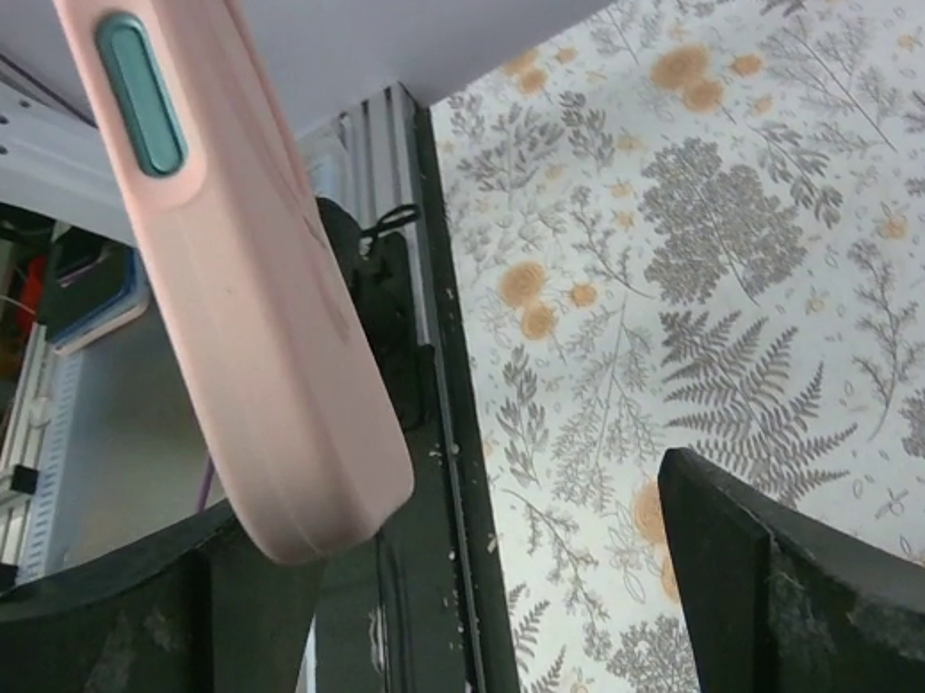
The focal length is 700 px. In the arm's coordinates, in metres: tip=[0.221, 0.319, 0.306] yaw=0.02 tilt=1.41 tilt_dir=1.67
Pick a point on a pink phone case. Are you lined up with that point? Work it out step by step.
Pink phone case: at (298, 421)
Where the gripper would land if it went straight down: (734, 651)
Gap right in the picture ≈ 0.018 m, after correcting for the viewing angle (in raw pixels, the point is left of the landing spot)
Gap up in the picture ≈ -0.028 m, after correcting for the viewing angle (in raw pixels, the point is above the landing spot)
Picture right, in the arm's axes = (cos(yaw), sin(yaw)) = (cos(0.02), sin(0.02)) = (1.000, 0.020)
Picture up, in the arm's axes = (-sin(yaw), cos(yaw)) = (-0.020, 1.000)
Move = gap right · picture right + gap up · picture up = 0.018 · (1.000, 0.020) + (-0.028) · (-0.020, 1.000) = (0.019, -0.028) m
Goal = tip + move = (0.221, 0.319) + (0.019, -0.028) = (0.240, 0.291) m
Distance to move = √(0.019² + (-0.028)²) = 0.034 m
Lined up (within 0.02 m)? 0.034 ≥ 0.02, so no
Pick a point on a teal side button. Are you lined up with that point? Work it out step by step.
Teal side button: at (123, 40)
Where the gripper would land if it went straight down: (734, 651)
Gap right in the picture ≈ 0.009 m, after correcting for the viewing angle (in raw pixels, the point is left of the landing spot)
Gap up in the picture ≈ 0.007 m
Picture right, in the arm's axes = (cos(yaw), sin(yaw)) = (cos(0.02), sin(0.02)) = (1.000, 0.020)
Picture up, in the arm's axes = (-sin(yaw), cos(yaw)) = (-0.020, 1.000)
Move = gap right · picture right + gap up · picture up = 0.009 · (1.000, 0.020) + 0.007 · (-0.020, 1.000) = (0.009, 0.007) m
Goal = tip + move = (0.221, 0.319) + (0.009, 0.007) = (0.230, 0.326) m
Distance to move = √(0.009² + 0.007²) = 0.011 m
Lined up (within 0.02 m)? 0.011 < 0.02, so yes
